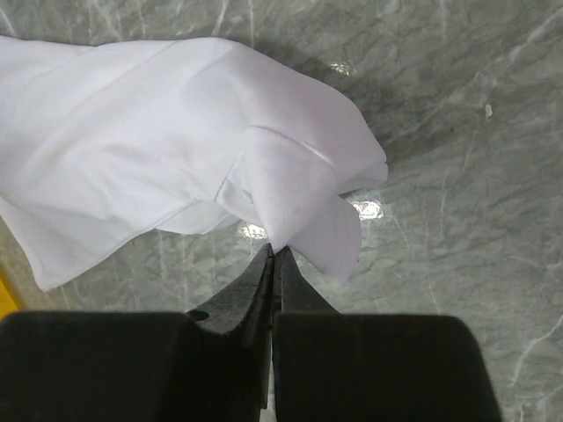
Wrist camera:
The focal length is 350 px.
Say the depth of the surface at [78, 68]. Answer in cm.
29.8

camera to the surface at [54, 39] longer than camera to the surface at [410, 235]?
yes

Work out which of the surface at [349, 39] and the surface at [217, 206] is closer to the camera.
surface at [349, 39]

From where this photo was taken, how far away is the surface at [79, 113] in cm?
31.0

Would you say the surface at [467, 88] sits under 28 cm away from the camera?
yes

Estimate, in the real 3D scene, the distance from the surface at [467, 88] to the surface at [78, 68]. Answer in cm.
30.8

